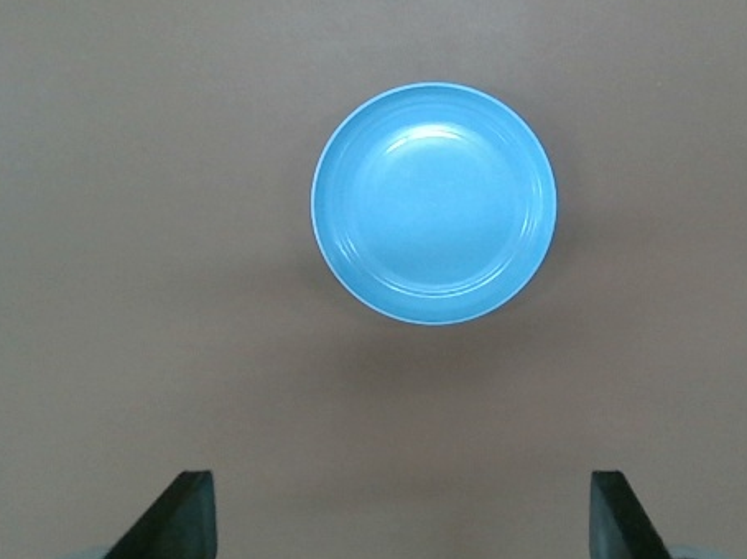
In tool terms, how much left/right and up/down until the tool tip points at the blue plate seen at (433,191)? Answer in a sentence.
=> To face the blue plate seen at (433,191) head-on, the hand should translate 0.001 m right and 0.073 m up.
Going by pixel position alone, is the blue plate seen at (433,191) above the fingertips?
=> Yes.
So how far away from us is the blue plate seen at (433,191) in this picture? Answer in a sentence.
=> Looking through the camera, the blue plate seen at (433,191) is about 0.532 m away.
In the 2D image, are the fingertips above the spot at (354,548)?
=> Yes.
